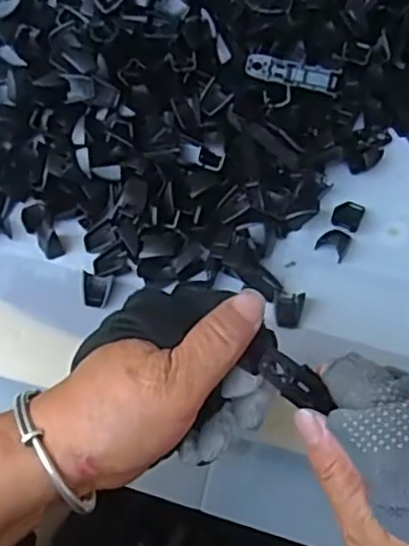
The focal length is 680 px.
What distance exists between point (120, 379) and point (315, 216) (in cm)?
22.3

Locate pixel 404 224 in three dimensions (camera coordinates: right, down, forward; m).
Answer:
(0.133, -0.031, 0.450)

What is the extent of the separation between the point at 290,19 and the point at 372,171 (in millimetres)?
116

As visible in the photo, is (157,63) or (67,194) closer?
(67,194)

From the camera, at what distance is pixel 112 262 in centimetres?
44.2

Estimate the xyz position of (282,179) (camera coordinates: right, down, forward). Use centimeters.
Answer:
(5.2, -6.1, 45.3)

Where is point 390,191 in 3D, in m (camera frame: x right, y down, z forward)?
(0.127, -0.055, 0.466)

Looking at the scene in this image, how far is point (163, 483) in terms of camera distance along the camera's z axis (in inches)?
15.20

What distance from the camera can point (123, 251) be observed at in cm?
44.2

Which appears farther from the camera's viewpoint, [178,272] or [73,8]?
[73,8]

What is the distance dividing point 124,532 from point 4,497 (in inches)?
13.33

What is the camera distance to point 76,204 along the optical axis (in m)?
0.45

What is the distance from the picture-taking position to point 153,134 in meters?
0.47

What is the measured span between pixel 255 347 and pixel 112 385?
0.06m

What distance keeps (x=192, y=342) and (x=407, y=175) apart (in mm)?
262

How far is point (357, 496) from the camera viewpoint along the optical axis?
26.6cm

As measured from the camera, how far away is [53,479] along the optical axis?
27.2 centimetres

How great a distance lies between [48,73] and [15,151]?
58 millimetres

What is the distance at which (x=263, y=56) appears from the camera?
47.7cm

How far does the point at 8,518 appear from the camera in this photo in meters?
0.28

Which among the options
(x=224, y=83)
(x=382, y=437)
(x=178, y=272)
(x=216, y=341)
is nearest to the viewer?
(x=382, y=437)

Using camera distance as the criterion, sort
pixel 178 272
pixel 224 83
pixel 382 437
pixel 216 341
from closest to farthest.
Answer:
1. pixel 382 437
2. pixel 216 341
3. pixel 178 272
4. pixel 224 83

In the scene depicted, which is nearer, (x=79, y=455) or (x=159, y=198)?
(x=79, y=455)
